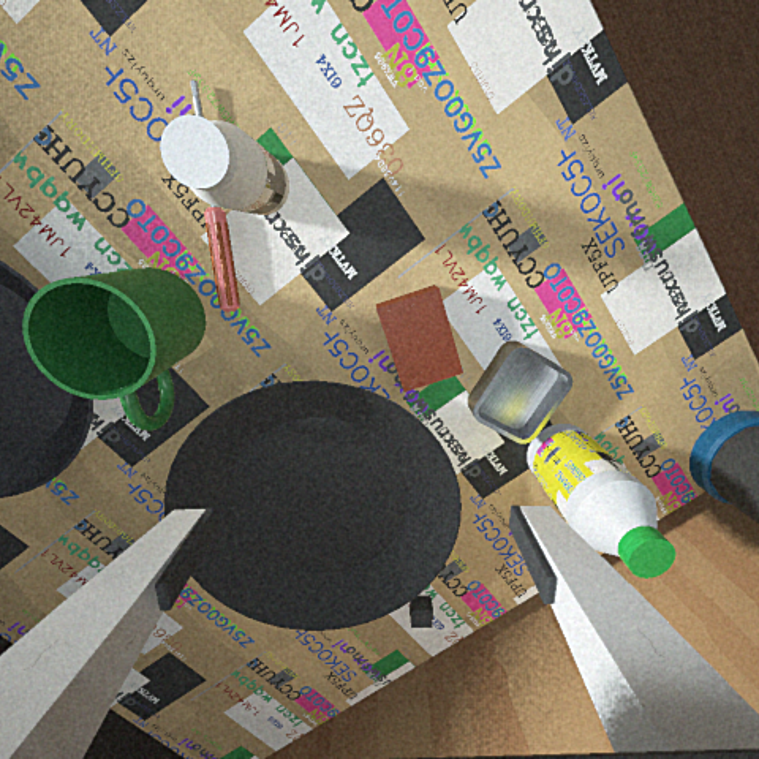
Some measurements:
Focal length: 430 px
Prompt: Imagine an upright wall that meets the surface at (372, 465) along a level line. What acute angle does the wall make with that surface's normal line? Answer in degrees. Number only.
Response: 0

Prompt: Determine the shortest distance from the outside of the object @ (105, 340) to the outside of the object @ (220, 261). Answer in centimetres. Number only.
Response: 1.5

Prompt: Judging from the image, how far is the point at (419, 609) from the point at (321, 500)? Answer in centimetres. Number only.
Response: 15.0

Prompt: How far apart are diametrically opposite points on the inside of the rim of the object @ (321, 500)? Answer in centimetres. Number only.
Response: 24.8

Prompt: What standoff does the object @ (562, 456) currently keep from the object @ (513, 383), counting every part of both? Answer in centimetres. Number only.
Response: 1.5

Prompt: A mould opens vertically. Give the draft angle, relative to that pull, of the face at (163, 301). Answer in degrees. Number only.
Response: 0

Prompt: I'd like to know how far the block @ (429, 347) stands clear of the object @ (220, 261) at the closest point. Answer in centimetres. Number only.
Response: 10.4

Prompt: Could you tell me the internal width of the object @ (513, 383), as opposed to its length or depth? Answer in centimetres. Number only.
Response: 5.4

